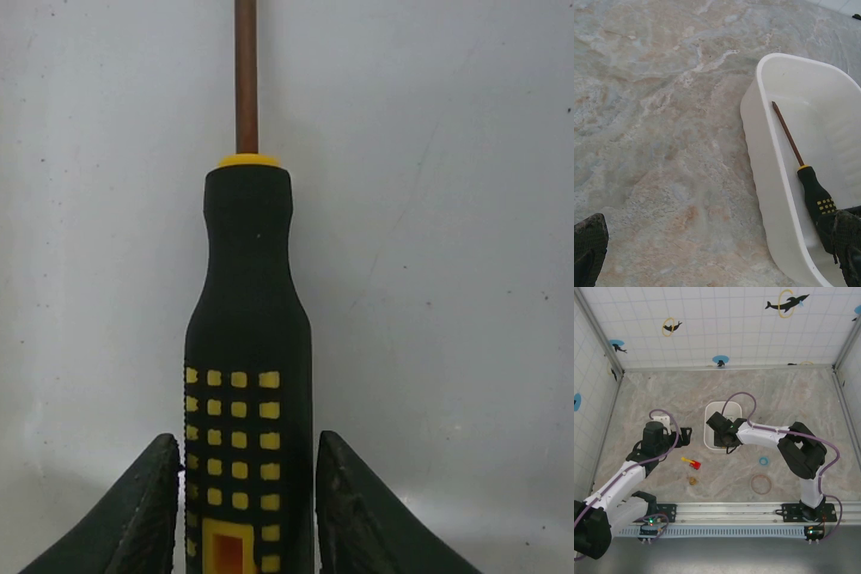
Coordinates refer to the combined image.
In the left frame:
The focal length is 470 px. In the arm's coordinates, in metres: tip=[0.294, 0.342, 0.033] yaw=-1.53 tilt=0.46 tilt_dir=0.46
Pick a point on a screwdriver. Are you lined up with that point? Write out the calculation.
Screwdriver: at (247, 299)
Where the gripper would land: (247, 458)
Gap right in the picture ≈ 0.001 m
Gap up in the picture ≈ 0.033 m
Picture right, in the arm's axes = (cos(yaw), sin(yaw)) = (cos(-1.53), sin(-1.53)) = (0.041, -0.999)
Picture up, in the arm's axes = (-sin(yaw), cos(yaw)) = (0.999, 0.041)
Move = gap right × picture right + gap up × picture up = 0.001 × (0.041, -0.999) + 0.033 × (0.999, 0.041) = (0.033, 0.000) m
New position = tip + move = (0.294, 0.342) + (0.033, 0.000) = (0.327, 0.342) m
Length of the move = √(0.033² + 0.000²) = 0.033 m
Lined up (within 0.02 m)? 0.033 ≥ 0.02, so no
